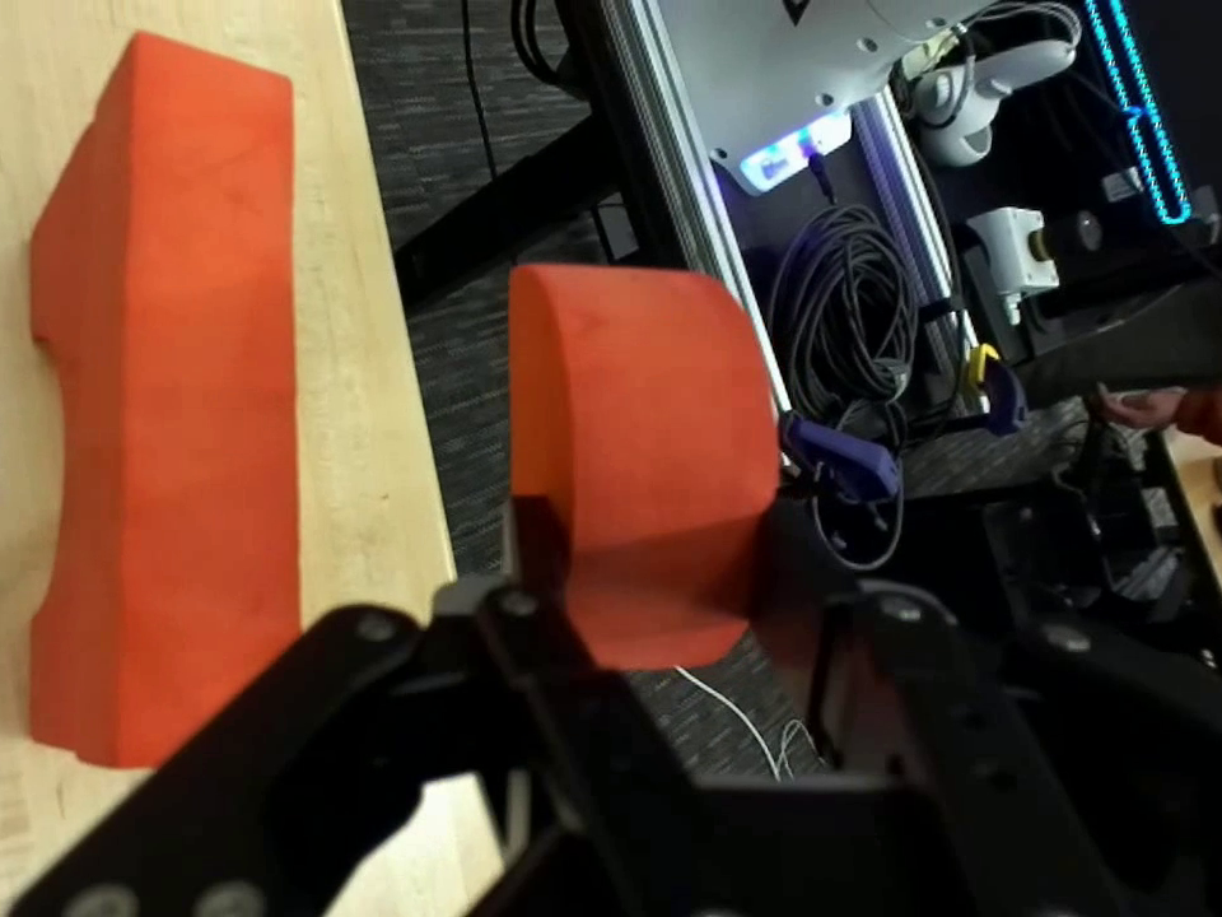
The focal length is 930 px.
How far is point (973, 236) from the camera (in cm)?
86.3
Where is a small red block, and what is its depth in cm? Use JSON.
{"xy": [661, 422], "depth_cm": 15.7}
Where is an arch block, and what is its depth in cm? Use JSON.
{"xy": [206, 406], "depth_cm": 19.4}
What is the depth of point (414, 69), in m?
1.763
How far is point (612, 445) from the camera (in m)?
0.155
